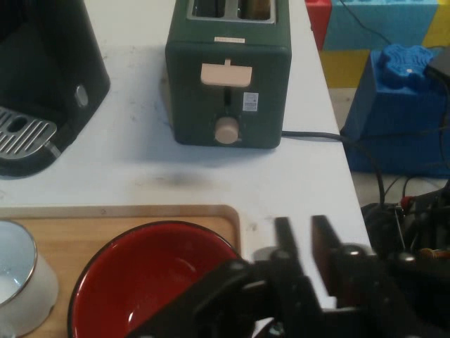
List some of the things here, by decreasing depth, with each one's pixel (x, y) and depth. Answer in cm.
1. yellow block: [342, 69]; 133.9 cm
2. blue plastic block: [406, 22]; 120.5 cm
3. red block: [319, 11]; 117.4 cm
4. blue plastic block: [396, 113]; 99.7 cm
5. black coffee machine: [54, 77]; 49.1 cm
6. wooden tray: [68, 238]; 45.1 cm
7. green toaster: [228, 62]; 42.3 cm
8. red bowl: [143, 269]; 39.2 cm
9. white enamel mug: [29, 286]; 34.1 cm

